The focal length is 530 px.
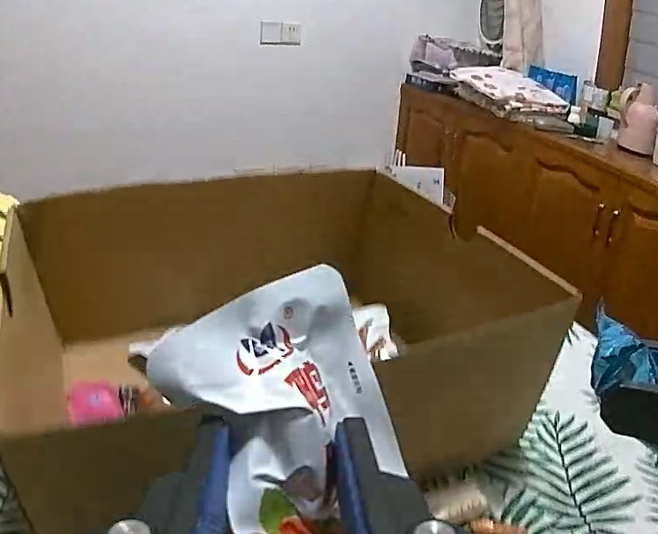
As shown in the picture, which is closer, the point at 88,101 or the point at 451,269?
the point at 451,269

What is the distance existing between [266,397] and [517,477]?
0.267m

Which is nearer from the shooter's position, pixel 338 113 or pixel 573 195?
pixel 573 195

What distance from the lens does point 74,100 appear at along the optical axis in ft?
5.608

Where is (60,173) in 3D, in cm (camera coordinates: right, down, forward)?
(-101.8, -37.4, 180.5)

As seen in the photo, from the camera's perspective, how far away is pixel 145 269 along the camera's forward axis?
0.398 m

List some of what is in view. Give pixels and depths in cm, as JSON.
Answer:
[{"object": "wooden sideboard", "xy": [592, 210], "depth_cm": 149.1}, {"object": "teal wrapper", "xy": [619, 352], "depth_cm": 14.9}, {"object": "open cardboard box", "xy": [107, 467], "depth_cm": 17.4}]

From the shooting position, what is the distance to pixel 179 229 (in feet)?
1.307

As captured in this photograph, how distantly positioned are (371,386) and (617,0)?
6.989 feet

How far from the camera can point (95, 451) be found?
0.168m

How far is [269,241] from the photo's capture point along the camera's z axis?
44.2 cm

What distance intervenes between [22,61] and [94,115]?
0.357 metres

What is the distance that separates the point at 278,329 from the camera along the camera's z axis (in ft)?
0.441

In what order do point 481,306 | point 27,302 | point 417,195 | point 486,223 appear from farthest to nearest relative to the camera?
1. point 486,223
2. point 417,195
3. point 481,306
4. point 27,302

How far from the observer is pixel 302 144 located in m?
2.245

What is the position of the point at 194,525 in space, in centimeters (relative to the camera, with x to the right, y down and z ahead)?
(-2.2, 4.4, 8.0)

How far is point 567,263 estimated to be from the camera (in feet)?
5.285

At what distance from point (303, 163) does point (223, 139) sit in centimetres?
39.1
